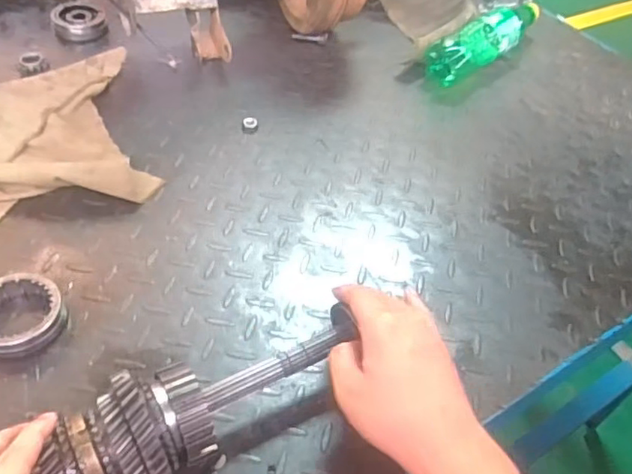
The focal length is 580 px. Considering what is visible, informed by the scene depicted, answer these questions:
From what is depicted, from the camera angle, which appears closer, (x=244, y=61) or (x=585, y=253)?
(x=585, y=253)

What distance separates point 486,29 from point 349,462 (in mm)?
623

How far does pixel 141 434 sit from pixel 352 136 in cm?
45.1

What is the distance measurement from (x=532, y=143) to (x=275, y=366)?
1.570 feet

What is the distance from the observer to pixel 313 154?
67.3 cm

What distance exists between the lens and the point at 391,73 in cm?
81.5

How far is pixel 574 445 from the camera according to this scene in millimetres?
1184

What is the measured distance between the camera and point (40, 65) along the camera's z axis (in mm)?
728

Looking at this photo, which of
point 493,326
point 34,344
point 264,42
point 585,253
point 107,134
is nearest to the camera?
point 34,344

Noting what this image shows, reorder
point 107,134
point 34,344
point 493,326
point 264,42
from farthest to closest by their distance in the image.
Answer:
1. point 264,42
2. point 107,134
3. point 493,326
4. point 34,344

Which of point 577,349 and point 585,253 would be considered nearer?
point 577,349

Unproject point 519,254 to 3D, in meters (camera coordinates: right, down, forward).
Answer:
(0.207, 0.018, 0.591)

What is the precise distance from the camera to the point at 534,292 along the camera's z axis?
0.556 meters

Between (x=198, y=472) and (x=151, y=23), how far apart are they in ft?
2.001

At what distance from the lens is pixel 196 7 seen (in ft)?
2.430

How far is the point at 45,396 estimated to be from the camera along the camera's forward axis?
0.444 m

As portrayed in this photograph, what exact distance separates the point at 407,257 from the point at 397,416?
23.6 cm

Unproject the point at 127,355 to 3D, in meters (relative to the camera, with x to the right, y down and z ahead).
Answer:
(-0.152, 0.096, 0.475)

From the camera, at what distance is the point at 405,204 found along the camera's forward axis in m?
0.627

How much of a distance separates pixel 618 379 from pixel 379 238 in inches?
28.22

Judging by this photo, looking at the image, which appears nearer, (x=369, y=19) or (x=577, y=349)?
(x=577, y=349)

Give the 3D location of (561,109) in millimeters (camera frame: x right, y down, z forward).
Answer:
(331, -171, 782)

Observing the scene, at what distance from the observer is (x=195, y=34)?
2.494ft
